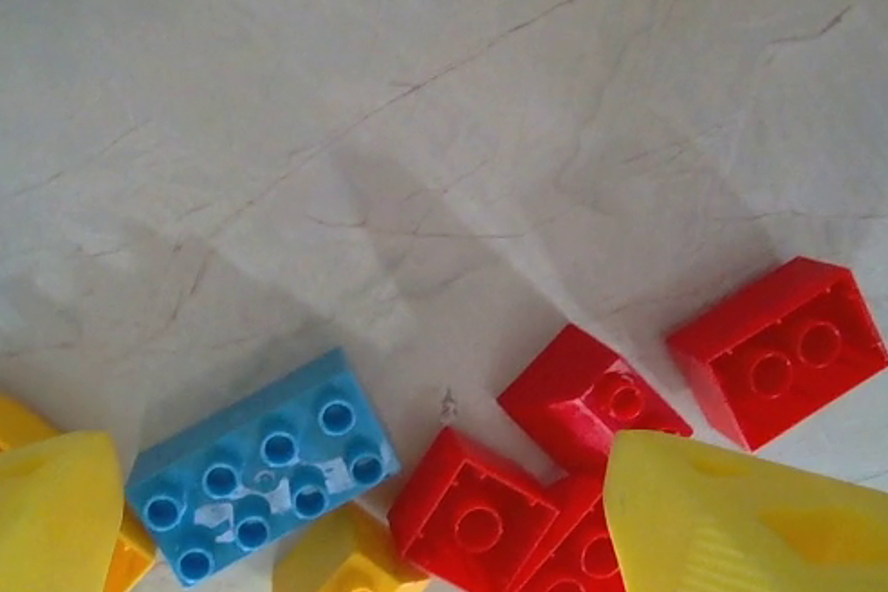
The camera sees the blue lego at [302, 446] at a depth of 17.6 centimeters.
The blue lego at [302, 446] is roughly 3.4 centimeters across.
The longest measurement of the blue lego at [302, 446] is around 6.1 centimeters.
